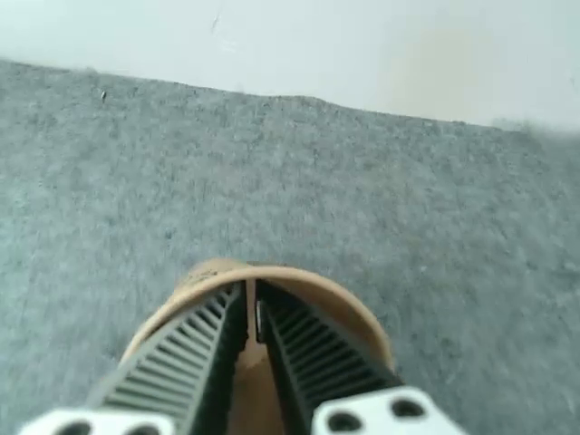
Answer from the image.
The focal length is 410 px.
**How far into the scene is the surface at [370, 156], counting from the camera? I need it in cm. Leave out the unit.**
26.2

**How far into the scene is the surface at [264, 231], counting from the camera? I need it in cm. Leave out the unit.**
23.1

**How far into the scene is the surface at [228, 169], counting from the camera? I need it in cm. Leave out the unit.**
25.6

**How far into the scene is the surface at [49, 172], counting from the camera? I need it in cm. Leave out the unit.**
25.3

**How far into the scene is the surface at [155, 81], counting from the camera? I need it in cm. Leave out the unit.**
29.9

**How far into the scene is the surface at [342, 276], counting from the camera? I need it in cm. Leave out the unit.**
21.6

